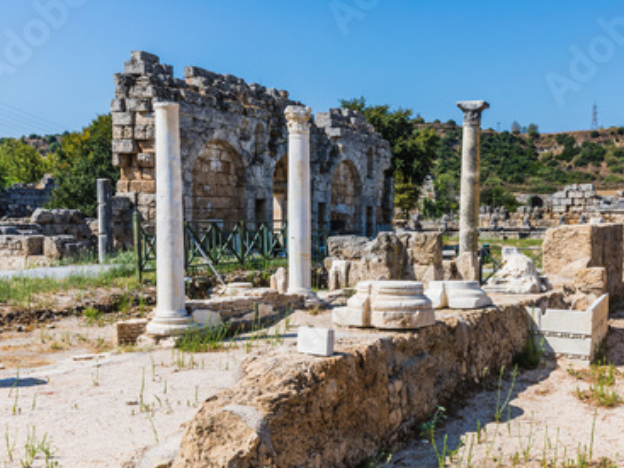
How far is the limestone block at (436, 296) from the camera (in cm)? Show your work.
Edge pixels: (436, 280), (436, 309)
Actual span ≈ 31.1 cm
Span in the image = 309 − 280 = 29 px
Focal length ≈ 620 px
Distance = focal length × actual span ÷ span in the image = 620 × 31.1 ÷ 29 = 664.9 cm
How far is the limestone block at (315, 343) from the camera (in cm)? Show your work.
Edge pixels: (297, 341), (334, 341)
Actual span ≈ 25.3 cm
Span in the image = 334 − 297 = 37 px
Distance = focal length × actual span ÷ span in the image = 620 × 25.3 ÷ 37 = 423.9 cm
